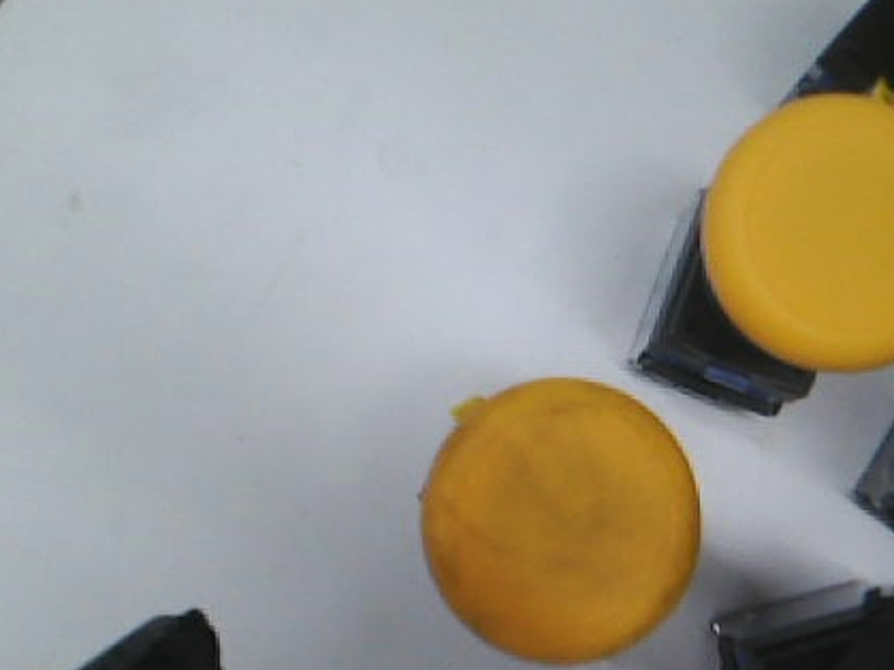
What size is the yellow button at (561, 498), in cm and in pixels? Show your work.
True size: about 3.8 cm
Endpoints: (561, 380), (561, 662)
Size in pixels = 662 - 380 = 282 px
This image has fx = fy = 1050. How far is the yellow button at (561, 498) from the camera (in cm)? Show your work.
Depth = focal length * true size / size in pixels = 1050 * 3.8 / 282 = 14.1 cm
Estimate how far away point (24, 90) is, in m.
0.214
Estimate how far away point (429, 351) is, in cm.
21.7
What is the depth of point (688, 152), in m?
0.223
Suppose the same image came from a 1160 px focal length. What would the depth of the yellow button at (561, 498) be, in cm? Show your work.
Depth = focal length * true size / size in pixels = 1160 * 3.8 / 282 = 15.6 cm
